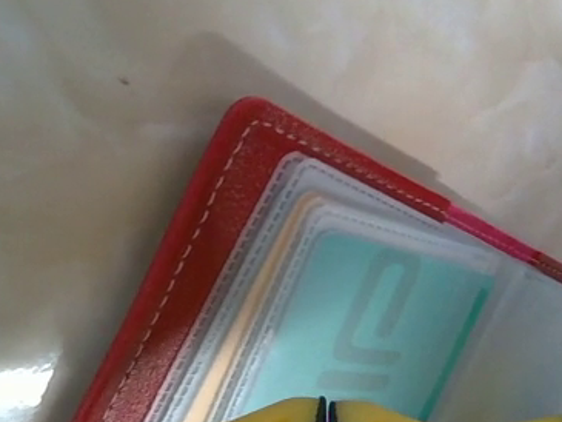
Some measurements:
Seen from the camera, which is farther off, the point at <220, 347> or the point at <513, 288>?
I think the point at <513, 288>.
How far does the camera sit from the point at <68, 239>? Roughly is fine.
I'd say 4 inches.
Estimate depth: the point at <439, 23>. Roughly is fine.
5 inches, roughly.
